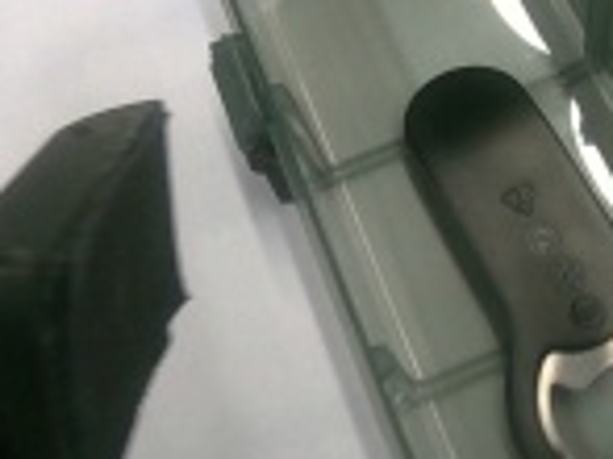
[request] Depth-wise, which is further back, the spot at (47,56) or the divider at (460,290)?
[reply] the spot at (47,56)
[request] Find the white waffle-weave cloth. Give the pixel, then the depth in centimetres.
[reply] There isn't a white waffle-weave cloth in this view.
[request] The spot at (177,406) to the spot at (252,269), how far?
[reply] approximately 3.1 cm
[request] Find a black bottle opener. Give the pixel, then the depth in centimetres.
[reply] (565,290), 16.7 cm
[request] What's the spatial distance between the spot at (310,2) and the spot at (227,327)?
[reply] approximately 7.7 cm
